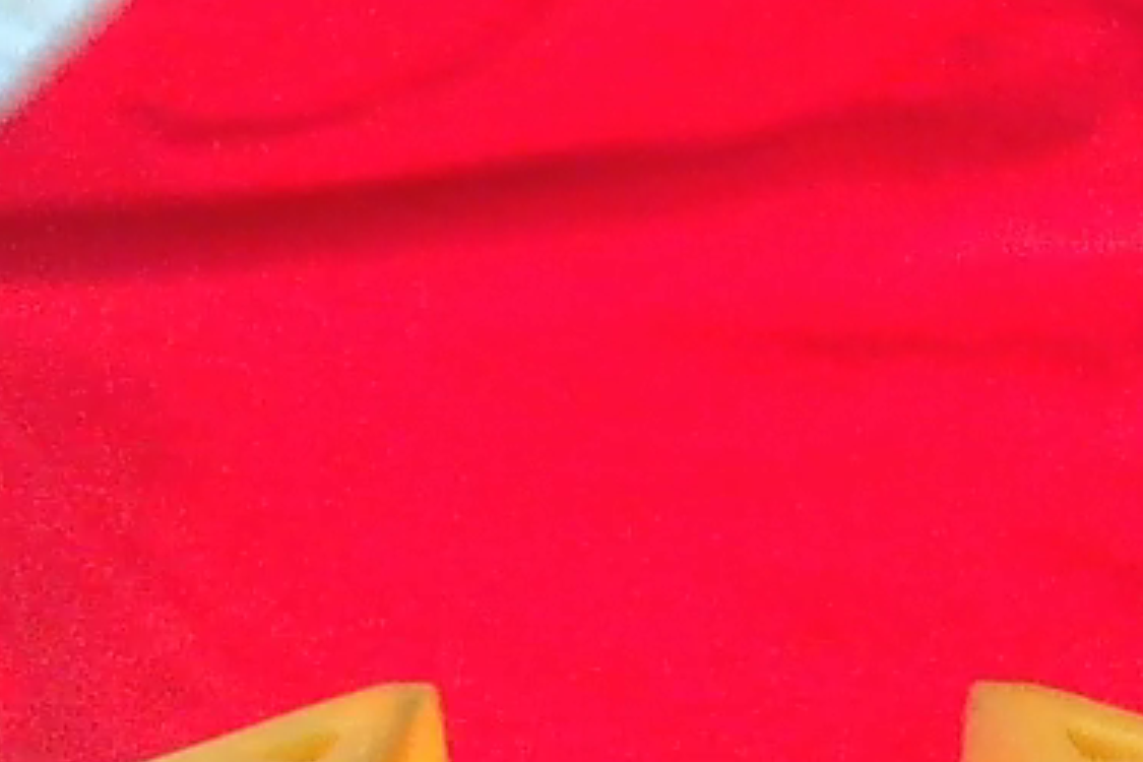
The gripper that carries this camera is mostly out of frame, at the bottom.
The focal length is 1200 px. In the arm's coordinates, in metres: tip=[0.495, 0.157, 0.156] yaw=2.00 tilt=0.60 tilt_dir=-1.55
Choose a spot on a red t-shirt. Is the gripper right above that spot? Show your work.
Red t-shirt: pixel (851, 220)
Spot straight below the gripper: (1125, 341)
Gap right in the picture ≈ -0.053 m
Gap up in the picture ≈ 0.017 m
Picture right, in the arm's axes = (cos(yaw), sin(yaw)) = (cos(2.00), sin(2.00)) = (-0.416, 0.909)
Picture up, in the arm's axes = (-sin(yaw), cos(yaw)) = (-0.909, -0.416)
Move = gap right · picture right + gap up · picture up = -0.053 · (-0.416, 0.909) + 0.017 · (-0.909, -0.416) = (0.007, -0.055) m
New position = tip + move = (0.495, 0.157) + (0.007, -0.055) = (0.502, 0.102) m
Distance to move = √(0.007² + (-0.055)²) = 0.055 m
Lined up (within 0.02 m)? 0.055 ≥ 0.02, so no
